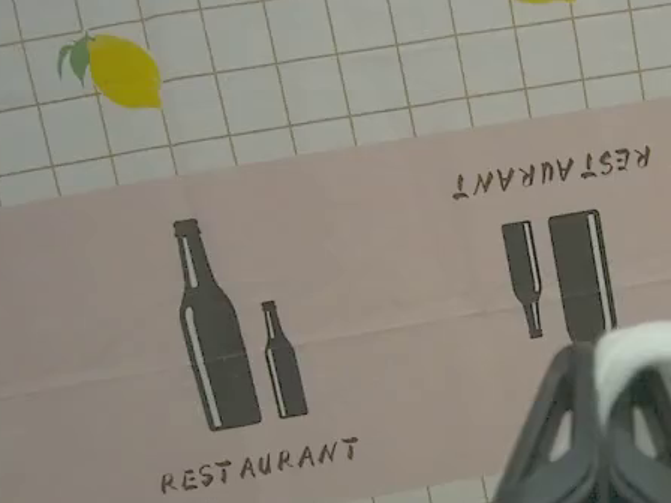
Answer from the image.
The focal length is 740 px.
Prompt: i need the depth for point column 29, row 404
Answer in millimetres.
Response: 694 mm.

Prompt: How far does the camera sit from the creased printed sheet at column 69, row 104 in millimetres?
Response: 671 mm.

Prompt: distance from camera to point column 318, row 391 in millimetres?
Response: 643 mm.

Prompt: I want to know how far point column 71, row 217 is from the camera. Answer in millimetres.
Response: 675 mm.

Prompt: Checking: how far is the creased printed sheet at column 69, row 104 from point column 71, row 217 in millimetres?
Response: 89 mm.

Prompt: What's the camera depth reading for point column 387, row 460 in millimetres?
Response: 633 mm.

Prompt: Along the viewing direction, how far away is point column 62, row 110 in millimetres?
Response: 672 mm.

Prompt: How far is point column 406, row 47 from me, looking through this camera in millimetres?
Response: 613 mm.

